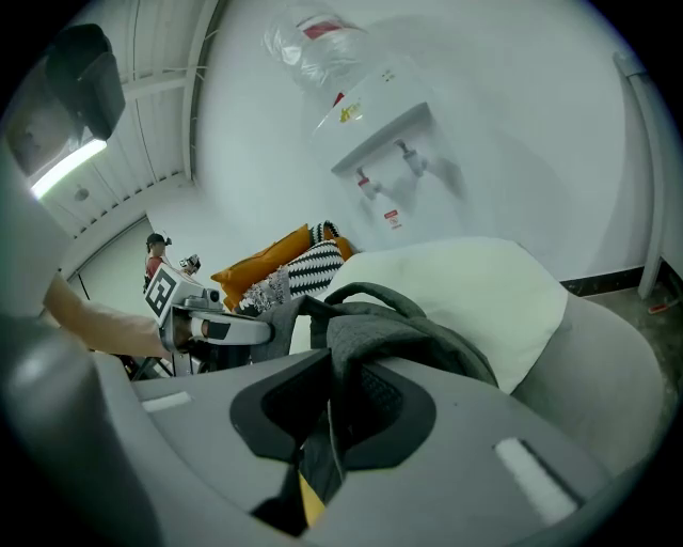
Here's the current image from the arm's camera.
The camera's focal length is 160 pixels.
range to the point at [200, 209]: 216.6 cm
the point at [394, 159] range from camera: 26.7 cm
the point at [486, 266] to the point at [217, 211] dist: 302.4 cm
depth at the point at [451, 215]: 27.2 cm
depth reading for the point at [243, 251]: 214.7 cm
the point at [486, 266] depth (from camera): 16.8 cm
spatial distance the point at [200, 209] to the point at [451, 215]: 339.0 cm
